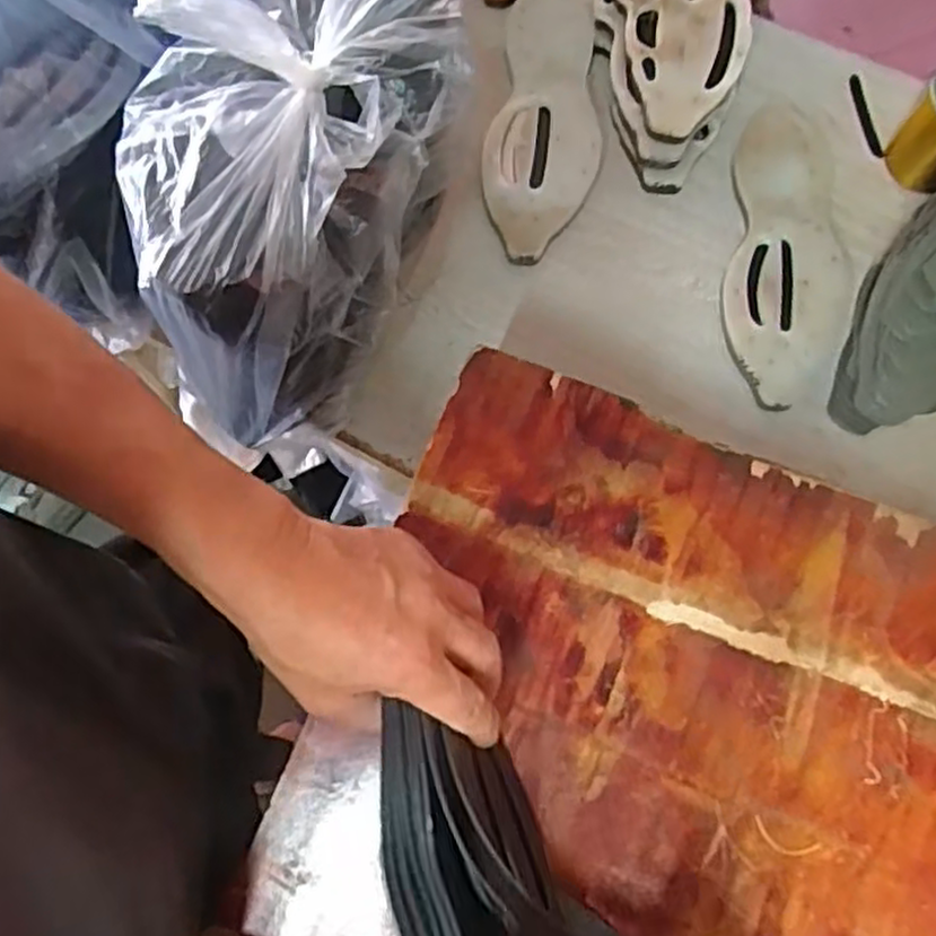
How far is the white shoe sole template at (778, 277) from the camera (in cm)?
70.0
